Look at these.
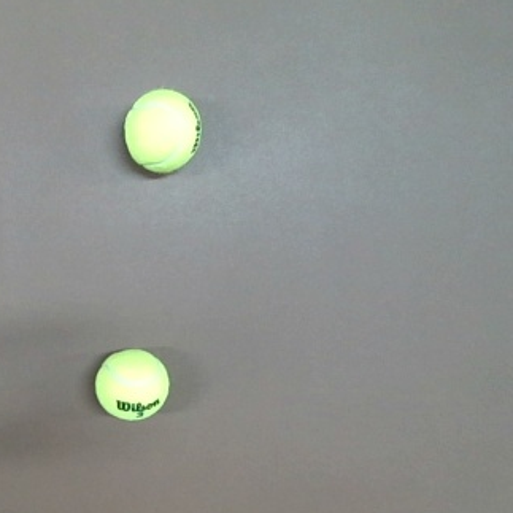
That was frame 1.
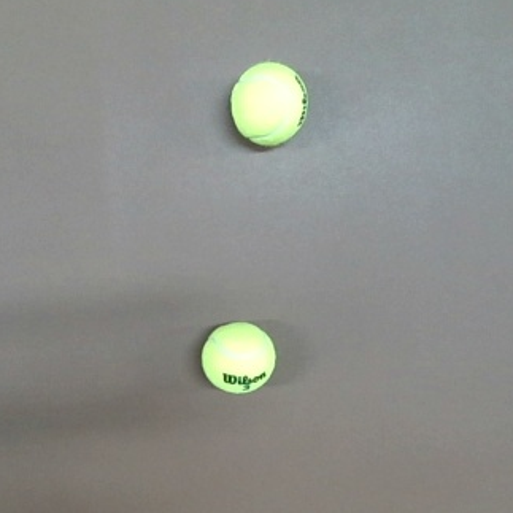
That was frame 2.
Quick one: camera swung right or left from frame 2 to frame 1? right
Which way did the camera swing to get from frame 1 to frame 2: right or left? left
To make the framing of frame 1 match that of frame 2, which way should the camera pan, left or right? left
